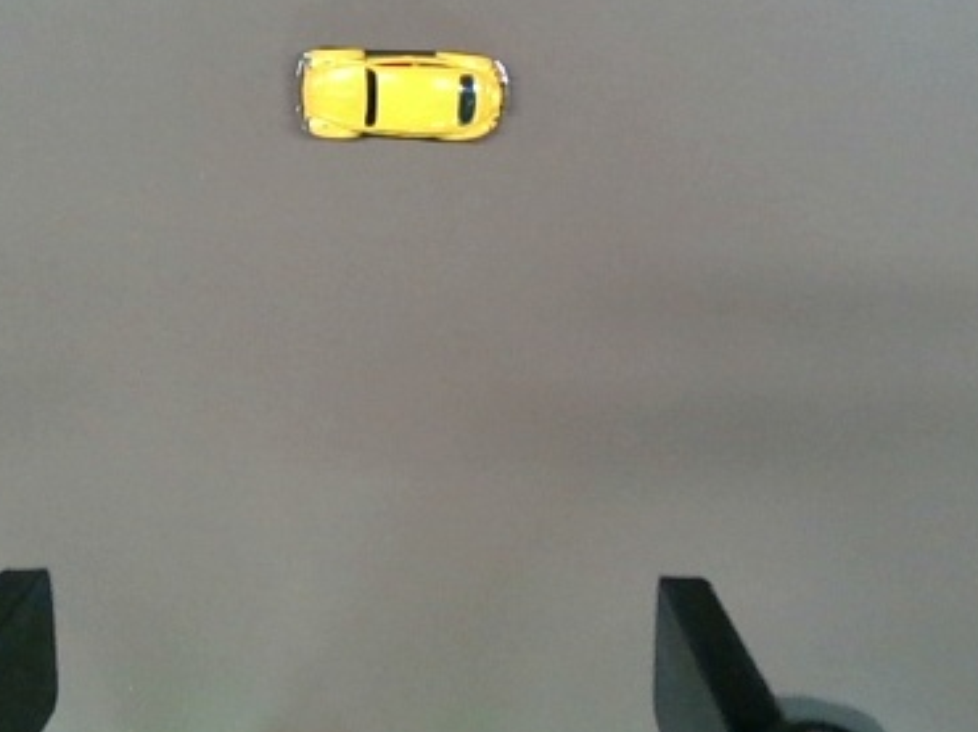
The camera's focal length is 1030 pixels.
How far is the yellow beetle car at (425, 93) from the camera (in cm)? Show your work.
True span ≈ 11.0 cm
Opposite edges: (300, 93), (506, 93)
Apparent span = 506 - 300 = 206 px
Depth = focal length · true span / apparent span = 1030 · 11.0 / 206 = 55.0 cm
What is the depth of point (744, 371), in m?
0.605
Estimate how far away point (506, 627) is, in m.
0.639
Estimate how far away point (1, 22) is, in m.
0.545
